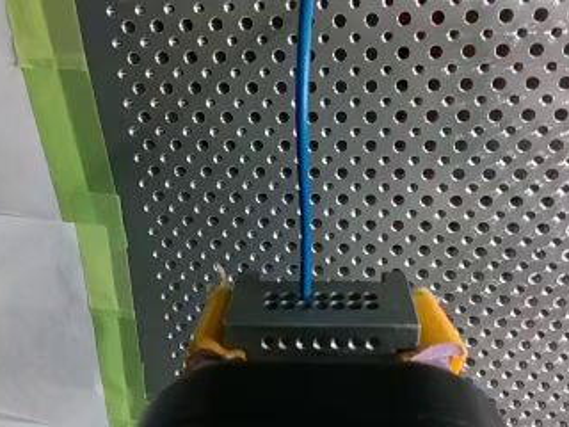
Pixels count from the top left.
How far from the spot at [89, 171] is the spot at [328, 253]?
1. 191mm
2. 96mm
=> 1
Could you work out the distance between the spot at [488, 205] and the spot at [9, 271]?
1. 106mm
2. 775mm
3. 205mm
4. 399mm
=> 4
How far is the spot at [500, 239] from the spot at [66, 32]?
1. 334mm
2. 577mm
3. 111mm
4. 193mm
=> 1
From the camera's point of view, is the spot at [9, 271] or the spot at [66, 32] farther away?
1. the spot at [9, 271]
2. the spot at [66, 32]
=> 1
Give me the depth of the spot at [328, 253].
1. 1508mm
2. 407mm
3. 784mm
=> 2
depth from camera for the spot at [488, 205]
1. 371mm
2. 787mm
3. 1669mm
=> 1
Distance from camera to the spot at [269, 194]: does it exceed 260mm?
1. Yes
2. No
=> 1
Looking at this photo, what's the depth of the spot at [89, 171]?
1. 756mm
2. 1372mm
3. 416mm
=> 3
